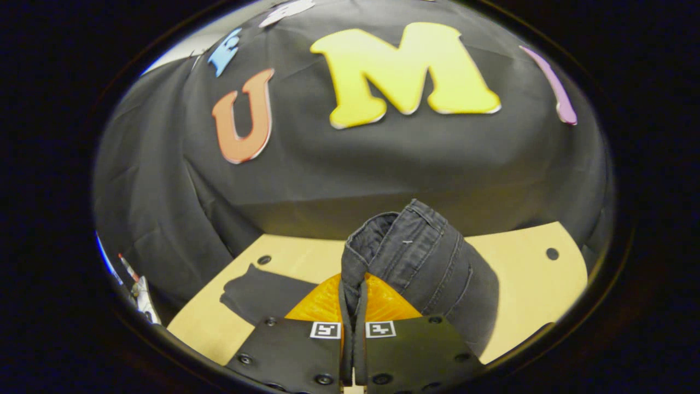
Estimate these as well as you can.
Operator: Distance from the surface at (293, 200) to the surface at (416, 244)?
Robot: 41.4 cm
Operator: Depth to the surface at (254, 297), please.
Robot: 33.0 cm
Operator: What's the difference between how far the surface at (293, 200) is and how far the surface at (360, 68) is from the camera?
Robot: 21.0 cm
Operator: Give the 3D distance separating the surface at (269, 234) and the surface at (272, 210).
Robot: 18.9 cm
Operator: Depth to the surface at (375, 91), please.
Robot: 30.6 cm
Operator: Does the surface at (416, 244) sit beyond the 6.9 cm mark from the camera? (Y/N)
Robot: Y
